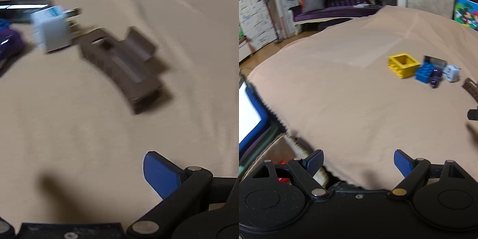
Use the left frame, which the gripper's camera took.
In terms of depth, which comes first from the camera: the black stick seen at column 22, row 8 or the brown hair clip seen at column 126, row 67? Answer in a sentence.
Of the black stick seen at column 22, row 8 and the brown hair clip seen at column 126, row 67, the camera is closer to the brown hair clip.

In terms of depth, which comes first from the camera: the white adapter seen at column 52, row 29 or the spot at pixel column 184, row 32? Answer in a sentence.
Of the white adapter seen at column 52, row 29 and the spot at pixel column 184, row 32, the camera is closer to the white adapter seen at column 52, row 29.

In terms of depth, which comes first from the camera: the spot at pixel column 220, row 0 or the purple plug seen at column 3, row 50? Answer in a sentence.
Of the spot at pixel column 220, row 0 and the purple plug seen at column 3, row 50, the camera is closer to the purple plug seen at column 3, row 50.

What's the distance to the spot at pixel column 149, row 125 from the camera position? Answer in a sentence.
The spot at pixel column 149, row 125 appears at a camera distance of 21.5 cm.

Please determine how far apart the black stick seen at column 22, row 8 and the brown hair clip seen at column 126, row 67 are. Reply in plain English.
Straight-line distance, the black stick seen at column 22, row 8 to the brown hair clip seen at column 126, row 67: 14.6 cm.

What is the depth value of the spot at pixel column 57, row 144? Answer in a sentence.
The spot at pixel column 57, row 144 lies at roughly 19.9 cm from the camera.

